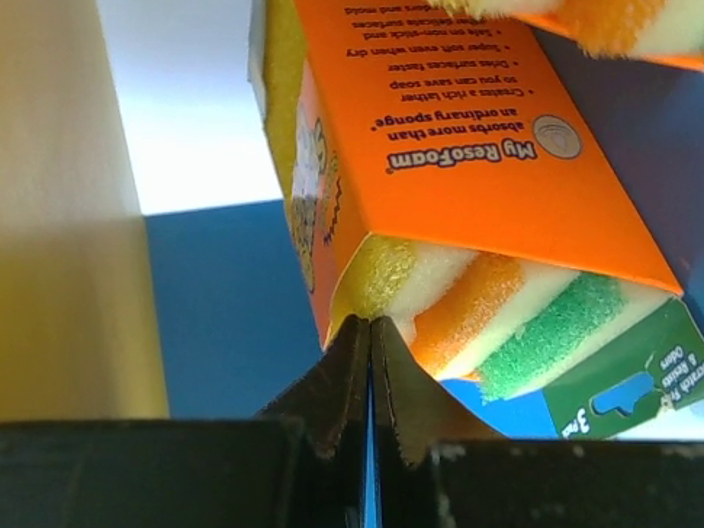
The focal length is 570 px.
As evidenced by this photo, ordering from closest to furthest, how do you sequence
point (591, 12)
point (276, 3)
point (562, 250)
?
1. point (591, 12)
2. point (562, 250)
3. point (276, 3)

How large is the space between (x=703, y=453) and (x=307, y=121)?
125 mm

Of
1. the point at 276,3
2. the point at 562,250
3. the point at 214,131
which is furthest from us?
the point at 214,131

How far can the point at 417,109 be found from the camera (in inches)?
5.13

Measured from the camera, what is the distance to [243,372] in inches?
11.49

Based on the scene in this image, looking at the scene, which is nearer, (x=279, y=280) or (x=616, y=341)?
(x=616, y=341)

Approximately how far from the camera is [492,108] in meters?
0.134

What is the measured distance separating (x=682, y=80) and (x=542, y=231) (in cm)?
4.1

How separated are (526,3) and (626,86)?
0.069 m

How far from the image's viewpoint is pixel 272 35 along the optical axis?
0.160 metres

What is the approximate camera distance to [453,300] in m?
0.133

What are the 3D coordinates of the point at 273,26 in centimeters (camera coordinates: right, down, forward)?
(-2.2, -6.7, 16.0)

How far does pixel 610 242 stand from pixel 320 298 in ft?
0.234

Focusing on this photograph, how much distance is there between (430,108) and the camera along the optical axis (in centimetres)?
13.1

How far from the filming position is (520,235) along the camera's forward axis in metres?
0.119

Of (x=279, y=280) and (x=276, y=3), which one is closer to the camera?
(x=276, y=3)

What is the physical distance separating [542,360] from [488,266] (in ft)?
0.118

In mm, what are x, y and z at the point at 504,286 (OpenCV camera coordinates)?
(33, 5, 124)

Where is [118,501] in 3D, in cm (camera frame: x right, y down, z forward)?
(-1.3, 1.3, 3.2)

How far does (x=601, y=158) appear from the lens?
0.435ft

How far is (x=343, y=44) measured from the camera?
138mm

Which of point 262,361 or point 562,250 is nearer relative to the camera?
point 562,250
